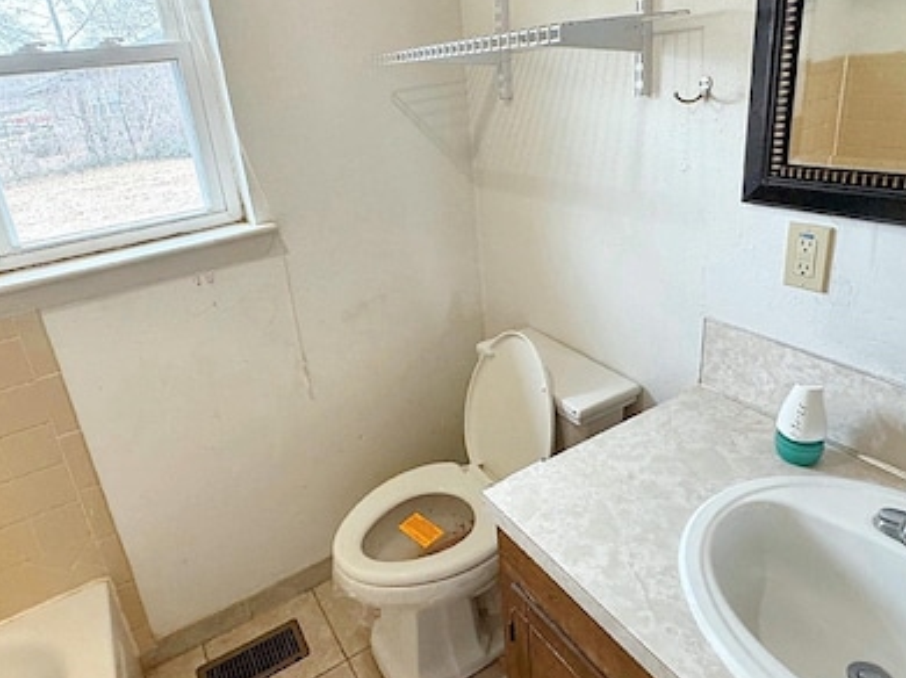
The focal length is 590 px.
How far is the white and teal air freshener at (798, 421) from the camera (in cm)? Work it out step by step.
Endpoints: (801, 384), (801, 467)
Physical size ≈ 13.6 cm
Size in the image = 467 − 384 = 83 px
Distance = focal length × physical size / size in the image = 590 × 13.6 / 83 = 96.7 cm
